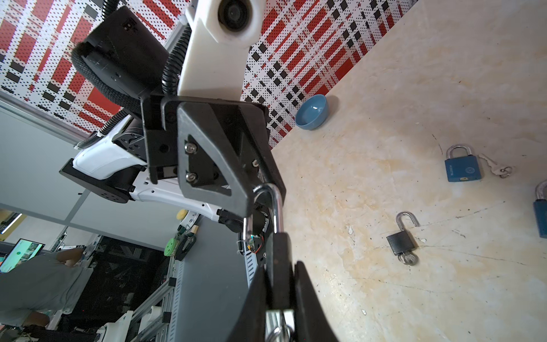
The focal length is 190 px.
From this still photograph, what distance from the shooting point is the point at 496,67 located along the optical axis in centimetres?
34.3

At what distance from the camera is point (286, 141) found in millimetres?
688

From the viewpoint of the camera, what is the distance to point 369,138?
45.8cm

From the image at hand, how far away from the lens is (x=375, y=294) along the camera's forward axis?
0.310m

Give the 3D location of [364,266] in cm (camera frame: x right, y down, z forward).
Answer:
(15.4, 16.5, 33.9)

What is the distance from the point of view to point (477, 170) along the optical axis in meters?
0.285

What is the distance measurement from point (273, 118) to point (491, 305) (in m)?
0.660

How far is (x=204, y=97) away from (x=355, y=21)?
2.256ft

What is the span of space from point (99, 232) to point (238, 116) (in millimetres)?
1053

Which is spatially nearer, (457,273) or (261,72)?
(457,273)

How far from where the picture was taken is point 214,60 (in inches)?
5.32

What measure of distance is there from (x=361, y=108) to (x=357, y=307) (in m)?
0.429

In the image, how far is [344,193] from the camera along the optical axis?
43.3 centimetres

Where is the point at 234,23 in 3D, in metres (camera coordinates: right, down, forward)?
(-0.026, -0.082, 0.117)

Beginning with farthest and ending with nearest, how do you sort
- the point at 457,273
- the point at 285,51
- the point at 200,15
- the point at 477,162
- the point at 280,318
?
1. the point at 285,51
2. the point at 477,162
3. the point at 457,273
4. the point at 200,15
5. the point at 280,318

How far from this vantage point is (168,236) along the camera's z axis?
941mm

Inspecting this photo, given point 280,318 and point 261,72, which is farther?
point 261,72

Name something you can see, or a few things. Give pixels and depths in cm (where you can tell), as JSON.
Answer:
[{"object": "blurred key ring", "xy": [278, 331]}, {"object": "held padlock", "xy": [278, 248], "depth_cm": 8.7}]
